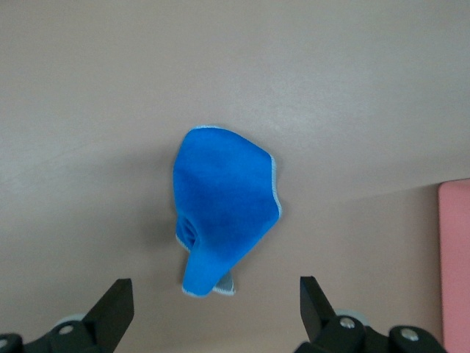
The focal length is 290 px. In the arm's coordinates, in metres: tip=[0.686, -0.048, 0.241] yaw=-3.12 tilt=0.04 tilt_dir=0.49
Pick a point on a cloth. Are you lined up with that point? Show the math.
Cloth: at (228, 204)
Spot straight below the gripper: (232, 200)
Gap right in the image ≈ -0.006 m
Gap up in the image ≈ -0.004 m
Image right, in the arm's axes = (cos(yaw), sin(yaw)) = (cos(-3.12), sin(-3.12)) = (-1.000, -0.022)
Image up, in the arm's axes = (-sin(yaw), cos(yaw)) = (0.022, -1.000)
Move = gap right * image right + gap up * image up = -0.006 * (-1.000, -0.022) + (-0.004) * (0.022, -1.000) = (0.006, 0.004) m
New position = tip + move = (0.686, -0.048) + (0.006, 0.004) = (0.692, -0.044) m
Distance to move = sqrt(0.006^2 + 0.004^2) = 0.007 m
Lined up (within 0.02 m)? 0.007 < 0.02, so yes
